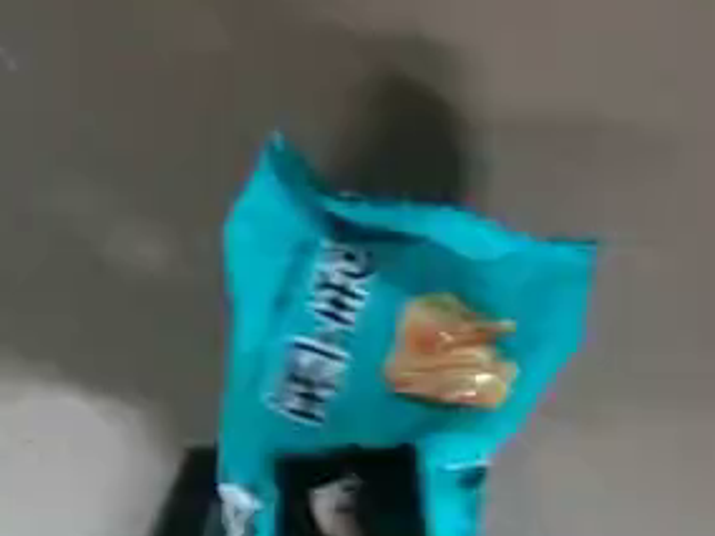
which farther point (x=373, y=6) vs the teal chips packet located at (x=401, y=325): Point (x=373, y=6).
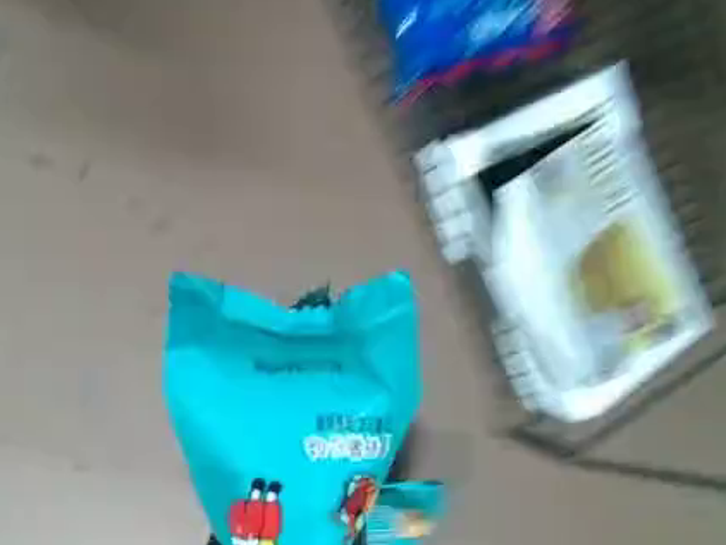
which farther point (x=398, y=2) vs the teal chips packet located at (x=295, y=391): Point (x=398, y=2).
